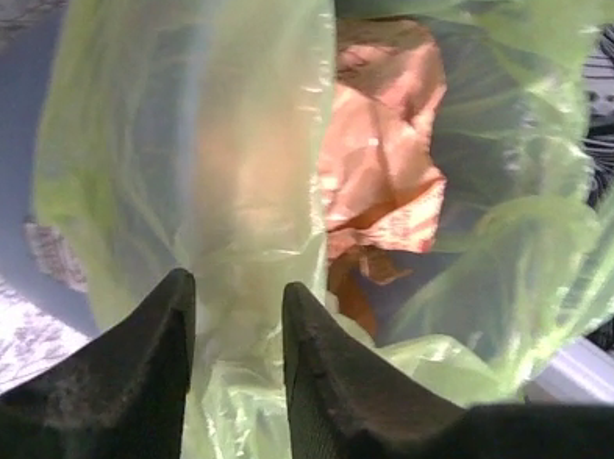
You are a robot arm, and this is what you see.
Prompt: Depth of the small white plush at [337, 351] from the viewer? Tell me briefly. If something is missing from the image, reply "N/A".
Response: N/A

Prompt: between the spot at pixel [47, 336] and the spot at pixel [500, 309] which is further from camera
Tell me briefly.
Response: The spot at pixel [47, 336] is the farther one.

